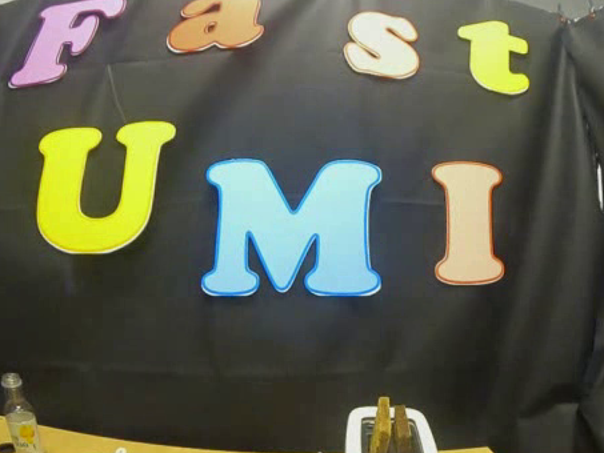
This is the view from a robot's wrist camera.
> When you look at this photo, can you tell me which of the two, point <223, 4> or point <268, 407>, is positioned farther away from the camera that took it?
point <223, 4>
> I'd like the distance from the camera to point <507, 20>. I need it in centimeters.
105.5
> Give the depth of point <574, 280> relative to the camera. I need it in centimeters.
87.5
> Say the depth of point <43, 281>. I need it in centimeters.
84.8
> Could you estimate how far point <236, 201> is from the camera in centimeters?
91.5
